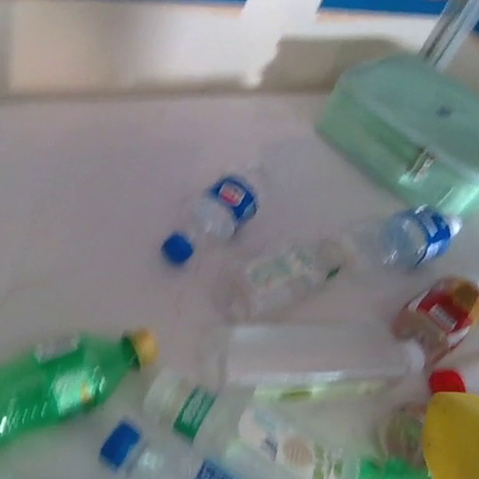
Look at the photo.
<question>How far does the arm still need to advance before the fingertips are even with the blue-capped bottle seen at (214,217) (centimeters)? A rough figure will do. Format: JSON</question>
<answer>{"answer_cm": 40}</answer>
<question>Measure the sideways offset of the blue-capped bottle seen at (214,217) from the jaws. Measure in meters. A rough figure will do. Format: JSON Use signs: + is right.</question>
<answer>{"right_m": 0.04}</answer>
